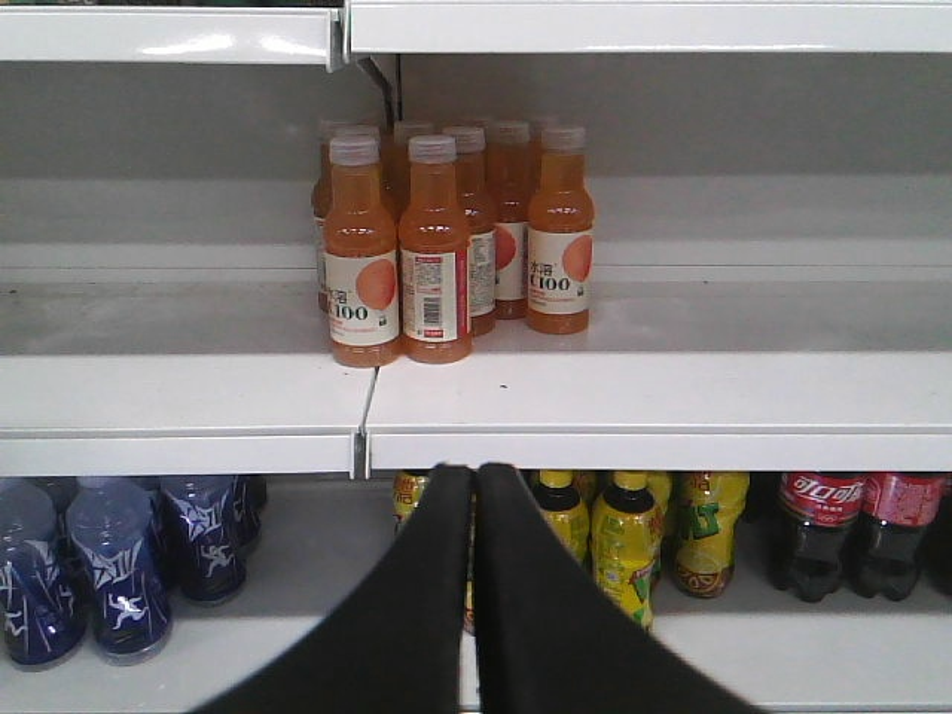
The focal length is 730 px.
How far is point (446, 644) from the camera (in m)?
0.069
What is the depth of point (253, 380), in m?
0.641
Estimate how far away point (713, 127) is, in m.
0.813
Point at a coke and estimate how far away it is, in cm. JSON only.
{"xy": [818, 502], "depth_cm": 74.7}
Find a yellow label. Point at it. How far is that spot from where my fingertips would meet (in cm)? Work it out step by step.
Where the fingertips would meet: pixel (473, 518), depth ~ 12.0 cm
Yellow label: pixel (711, 497), depth ~ 74.9 cm
Ahead = object depth - fingertip depth = 74.9 - 12.0 = 62.9 cm
Right of the fingertips ~ 24.2 cm
Down from the fingertips ~ 13.5 cm
Distance = sqrt(ahead**2 + right**2 + down**2) = sqrt(62.9**2 + 24.2**2 + 13.5**2) = 68.7 cm
